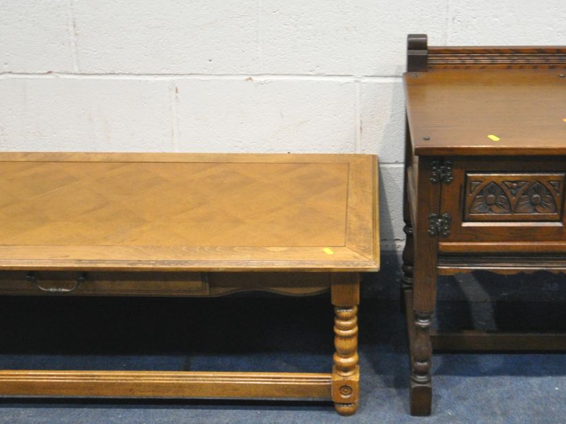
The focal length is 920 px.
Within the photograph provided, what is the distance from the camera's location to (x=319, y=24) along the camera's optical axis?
8.04 ft

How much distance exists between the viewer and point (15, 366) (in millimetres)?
2586

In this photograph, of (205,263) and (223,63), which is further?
(223,63)

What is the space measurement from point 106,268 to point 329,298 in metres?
0.82

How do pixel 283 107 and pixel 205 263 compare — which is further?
pixel 283 107

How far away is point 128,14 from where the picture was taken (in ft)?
8.14

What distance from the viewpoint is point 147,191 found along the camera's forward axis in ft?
8.03

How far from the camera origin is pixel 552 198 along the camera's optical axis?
2062 mm

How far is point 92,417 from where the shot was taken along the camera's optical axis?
2.39m

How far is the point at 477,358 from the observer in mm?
2547

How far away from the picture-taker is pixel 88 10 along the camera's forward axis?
249 centimetres

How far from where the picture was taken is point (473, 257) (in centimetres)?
215

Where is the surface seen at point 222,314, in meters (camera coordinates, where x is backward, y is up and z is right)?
(-2.78, -0.30, -0.18)

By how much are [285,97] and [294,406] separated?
2.73 feet

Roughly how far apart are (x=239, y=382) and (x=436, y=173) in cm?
74

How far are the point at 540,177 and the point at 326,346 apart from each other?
0.87 metres

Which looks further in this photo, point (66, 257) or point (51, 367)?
point (51, 367)

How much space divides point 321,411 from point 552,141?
2.97ft

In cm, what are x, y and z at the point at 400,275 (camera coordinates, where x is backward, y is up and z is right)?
(-281, -19, 36)

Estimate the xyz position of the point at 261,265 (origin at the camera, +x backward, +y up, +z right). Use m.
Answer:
(-2.13, -0.12, -0.05)

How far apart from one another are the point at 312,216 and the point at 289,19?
554 mm
